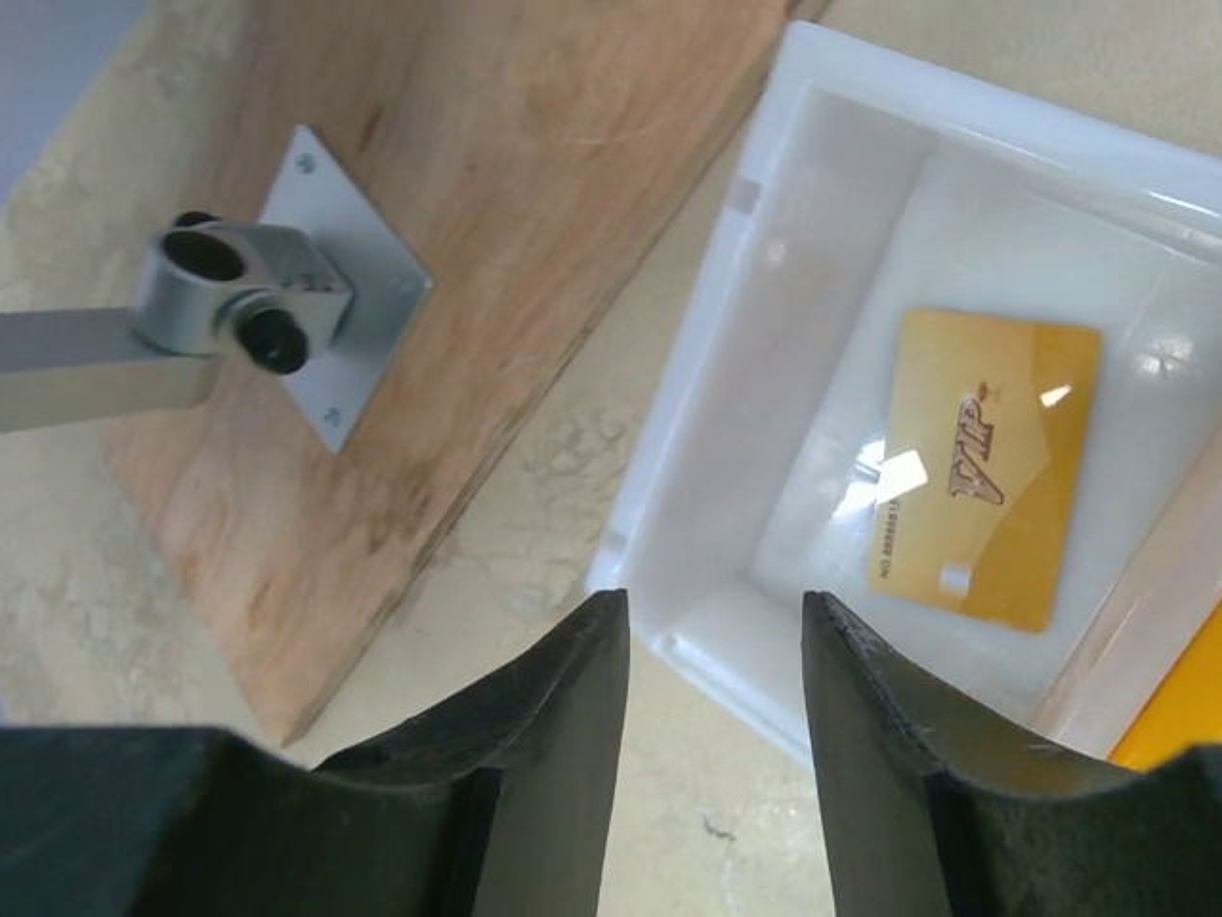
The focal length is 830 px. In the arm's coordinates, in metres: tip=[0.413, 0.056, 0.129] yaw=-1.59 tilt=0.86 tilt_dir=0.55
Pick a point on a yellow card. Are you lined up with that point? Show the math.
Yellow card: pixel (995, 373)
Where the gripper would land if lowered straight down: (922, 520)
Gap right in the picture ≈ 0.019 m
Gap up in the picture ≈ 0.042 m
Picture right, in the arm's axes = (cos(yaw), sin(yaw)) = (cos(-1.59), sin(-1.59)) = (-0.019, -1.000)
Picture up, in the arm's axes = (-sin(yaw), cos(yaw)) = (1.000, -0.019)
Move = gap right × picture right + gap up × picture up = 0.019 × (-0.019, -1.000) + 0.042 × (1.000, -0.019) = (0.042, -0.020) m
Target = tip + move = (0.413, 0.056) + (0.042, -0.020) = (0.455, 0.036) m
Distance to move = √(0.042² + (-0.020)²) = 0.047 m
Lined up (within 0.02 m)? 0.047 ≥ 0.02, so no
